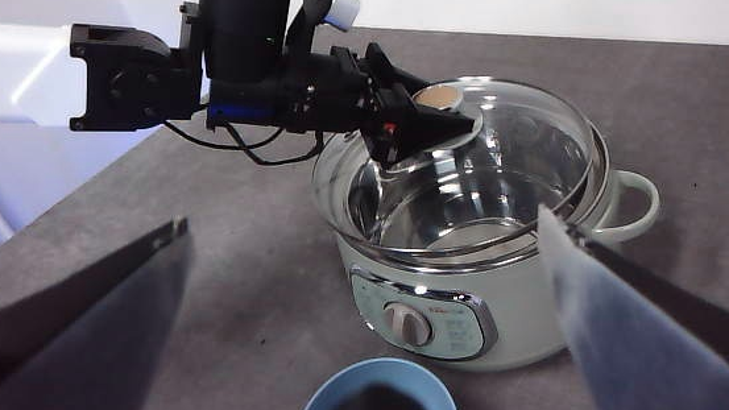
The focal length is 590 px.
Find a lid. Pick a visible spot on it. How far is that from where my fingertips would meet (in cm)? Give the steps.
Where the fingertips would meet: at (369, 232), depth ~ 13.4 cm
Lid: at (467, 195), depth ~ 59.8 cm
Forward = object depth - fingertip depth = 59.8 - 13.4 = 46.4 cm
Right of the fingertips ~ 9.8 cm
Down from the fingertips ~ 5.3 cm
Straight-line distance = sqrt(forward**2 + right**2 + down**2) = sqrt(46.4**2 + 9.8**2 + 5.3**2) = 47.7 cm
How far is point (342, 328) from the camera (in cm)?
56.4
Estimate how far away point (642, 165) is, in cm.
64.3
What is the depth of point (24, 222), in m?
1.446
